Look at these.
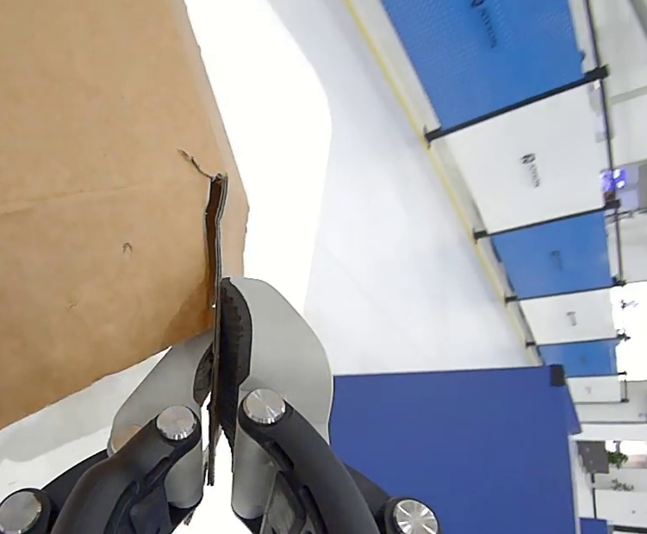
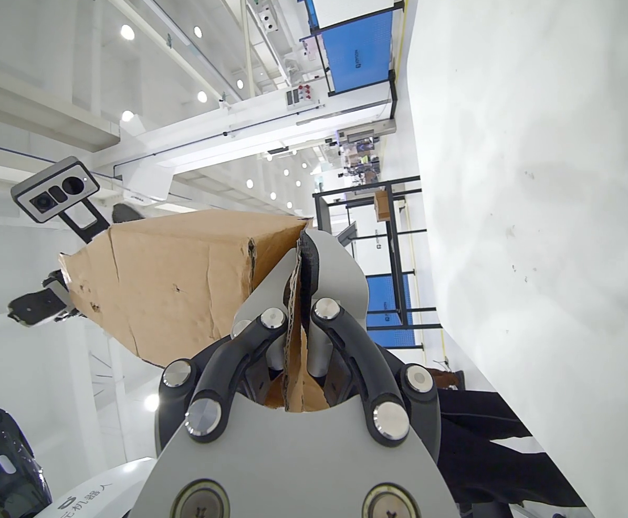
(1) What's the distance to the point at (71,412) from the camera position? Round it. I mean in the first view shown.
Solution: 16 centimetres.
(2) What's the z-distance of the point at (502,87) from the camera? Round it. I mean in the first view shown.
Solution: 326 centimetres.
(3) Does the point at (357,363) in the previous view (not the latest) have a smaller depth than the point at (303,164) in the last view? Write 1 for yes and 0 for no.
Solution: 1
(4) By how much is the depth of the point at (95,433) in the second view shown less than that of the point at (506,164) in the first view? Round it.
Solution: 137 centimetres.
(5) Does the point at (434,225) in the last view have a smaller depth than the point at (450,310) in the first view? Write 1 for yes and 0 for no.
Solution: 1
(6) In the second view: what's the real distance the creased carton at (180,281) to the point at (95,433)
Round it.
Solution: 367 centimetres.
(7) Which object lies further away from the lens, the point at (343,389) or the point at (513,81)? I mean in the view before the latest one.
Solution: The point at (513,81).
